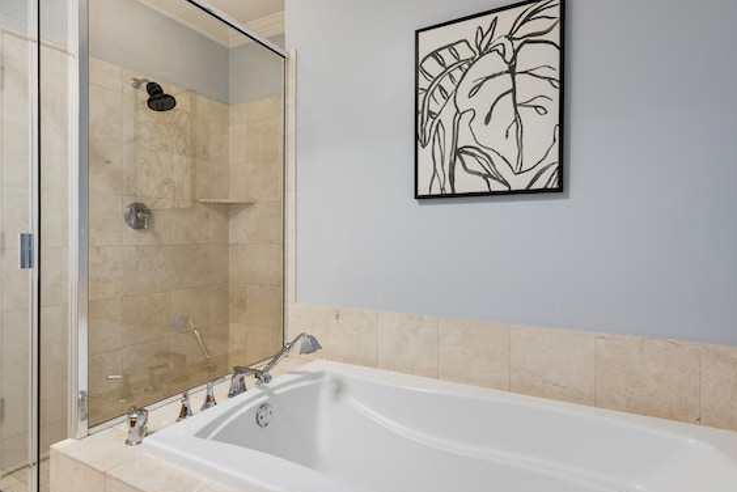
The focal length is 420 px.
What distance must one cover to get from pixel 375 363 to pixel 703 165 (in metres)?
1.42

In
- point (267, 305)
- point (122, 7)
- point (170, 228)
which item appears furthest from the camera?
point (267, 305)

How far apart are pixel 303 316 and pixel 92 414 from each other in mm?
937

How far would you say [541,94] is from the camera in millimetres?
1506

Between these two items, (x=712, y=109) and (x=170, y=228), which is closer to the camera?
(x=712, y=109)

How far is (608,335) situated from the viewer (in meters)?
1.46

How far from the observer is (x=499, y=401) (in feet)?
4.95

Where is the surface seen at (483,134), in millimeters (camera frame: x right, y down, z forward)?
(447, -434, 1622)

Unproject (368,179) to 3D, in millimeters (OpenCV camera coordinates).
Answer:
(1, -302, 1918)

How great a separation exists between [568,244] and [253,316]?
149 cm

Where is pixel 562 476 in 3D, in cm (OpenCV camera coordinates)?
(62, 74, 135)

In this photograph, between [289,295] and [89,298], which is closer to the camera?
[89,298]

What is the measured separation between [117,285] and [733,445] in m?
2.08

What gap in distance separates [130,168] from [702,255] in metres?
2.05

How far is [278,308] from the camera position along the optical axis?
2187 millimetres

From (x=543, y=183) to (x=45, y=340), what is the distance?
185 cm

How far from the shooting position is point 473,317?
1.70 m

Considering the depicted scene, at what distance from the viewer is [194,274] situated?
6.40 ft

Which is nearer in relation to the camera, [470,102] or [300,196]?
[470,102]

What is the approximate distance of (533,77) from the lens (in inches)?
59.8

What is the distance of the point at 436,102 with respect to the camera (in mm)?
1718

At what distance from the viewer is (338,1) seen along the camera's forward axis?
1987 mm

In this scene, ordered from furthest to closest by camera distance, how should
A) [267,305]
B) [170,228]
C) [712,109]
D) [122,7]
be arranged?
[267,305] > [170,228] > [122,7] > [712,109]
